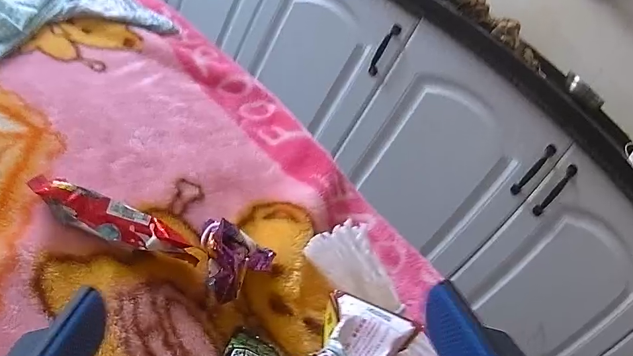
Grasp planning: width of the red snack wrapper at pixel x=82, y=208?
24 mm.

